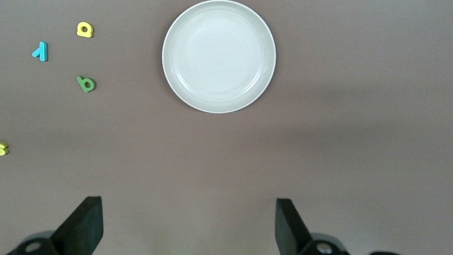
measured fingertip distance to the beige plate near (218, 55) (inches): 15.5
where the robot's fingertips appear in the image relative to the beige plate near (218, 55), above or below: below
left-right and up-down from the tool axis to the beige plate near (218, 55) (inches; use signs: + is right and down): (1.0, -3.6)
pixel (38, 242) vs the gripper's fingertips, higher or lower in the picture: lower
